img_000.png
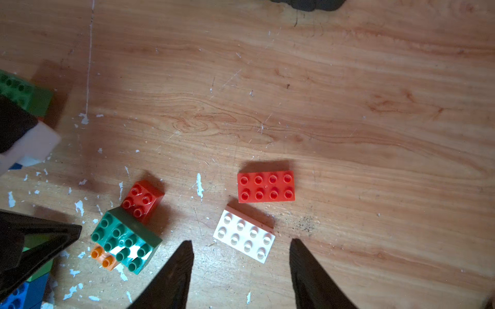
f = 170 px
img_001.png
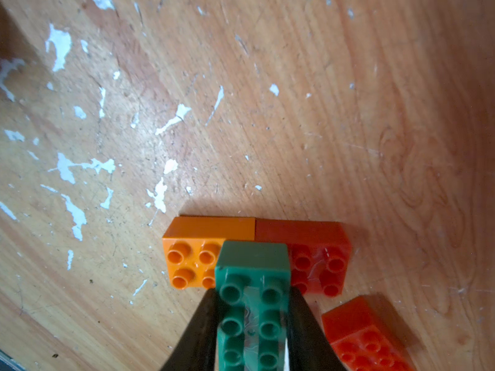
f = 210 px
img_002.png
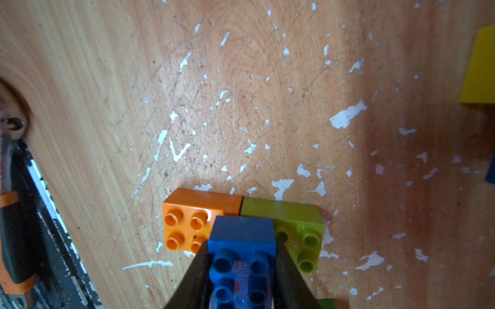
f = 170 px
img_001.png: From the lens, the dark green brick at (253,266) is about 83 millimetres away.
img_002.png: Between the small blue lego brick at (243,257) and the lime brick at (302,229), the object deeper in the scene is the lime brick.
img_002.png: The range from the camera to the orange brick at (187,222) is 109 millimetres.
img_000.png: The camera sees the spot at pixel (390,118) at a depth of 210 millimetres.
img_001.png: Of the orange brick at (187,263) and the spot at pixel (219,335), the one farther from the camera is the orange brick at (187,263).
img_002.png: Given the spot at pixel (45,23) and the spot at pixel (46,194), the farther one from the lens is the spot at pixel (46,194).
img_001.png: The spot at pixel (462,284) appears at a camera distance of 127 millimetres.
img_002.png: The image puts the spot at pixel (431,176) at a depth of 102 millimetres.
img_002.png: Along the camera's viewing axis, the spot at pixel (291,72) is 98 millimetres out.
